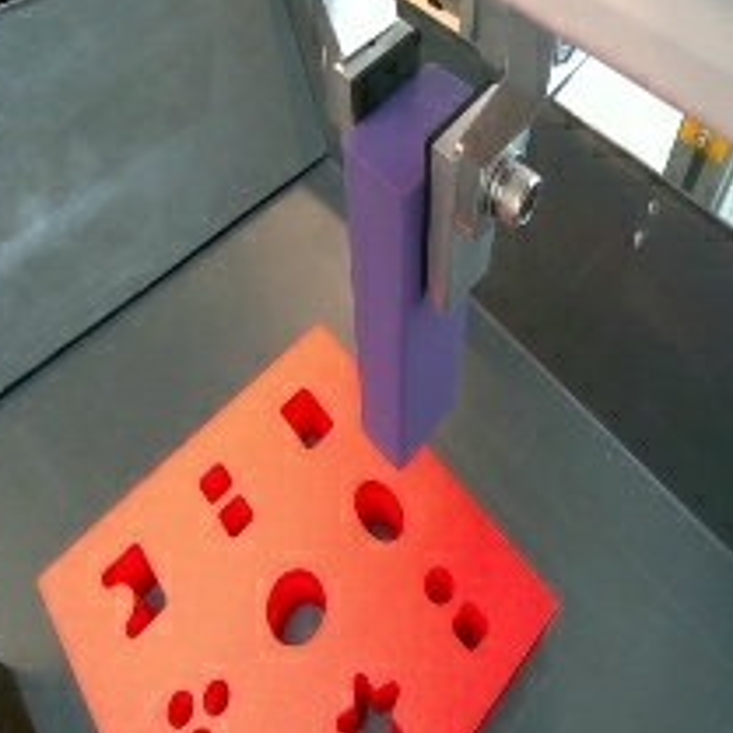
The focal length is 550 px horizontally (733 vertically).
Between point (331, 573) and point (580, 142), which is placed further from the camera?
point (580, 142)

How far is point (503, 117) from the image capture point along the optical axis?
0.363 feet

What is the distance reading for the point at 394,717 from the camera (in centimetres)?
30.2

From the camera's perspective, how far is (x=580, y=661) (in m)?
0.357

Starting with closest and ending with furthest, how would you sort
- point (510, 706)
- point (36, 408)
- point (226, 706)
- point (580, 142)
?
point (226, 706) < point (510, 706) < point (580, 142) < point (36, 408)

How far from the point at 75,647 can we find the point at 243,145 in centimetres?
36.9

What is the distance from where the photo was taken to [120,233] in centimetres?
50.2

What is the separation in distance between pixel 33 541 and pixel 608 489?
42.9 centimetres

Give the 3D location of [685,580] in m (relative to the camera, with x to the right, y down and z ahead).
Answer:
(0.225, 0.113, 0.376)

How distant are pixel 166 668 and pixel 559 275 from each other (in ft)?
1.112

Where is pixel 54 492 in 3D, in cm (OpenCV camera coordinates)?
(-23.9, 7.2, 42.6)

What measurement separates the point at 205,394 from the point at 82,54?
0.253 metres

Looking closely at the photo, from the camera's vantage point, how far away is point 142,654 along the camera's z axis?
32.4 cm

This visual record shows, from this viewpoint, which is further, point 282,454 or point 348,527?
point 282,454

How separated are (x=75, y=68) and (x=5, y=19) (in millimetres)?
53

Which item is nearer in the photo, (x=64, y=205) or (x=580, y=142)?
(x=580, y=142)

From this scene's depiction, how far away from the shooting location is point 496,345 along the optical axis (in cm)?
47.4

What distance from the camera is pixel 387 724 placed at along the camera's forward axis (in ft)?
1.041

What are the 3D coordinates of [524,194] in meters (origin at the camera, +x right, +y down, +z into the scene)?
(0.032, -0.027, 0.111)

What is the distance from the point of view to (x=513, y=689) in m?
0.351

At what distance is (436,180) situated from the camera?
0.123 metres

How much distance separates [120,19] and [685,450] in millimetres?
546

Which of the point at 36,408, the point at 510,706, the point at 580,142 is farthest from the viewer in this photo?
the point at 36,408
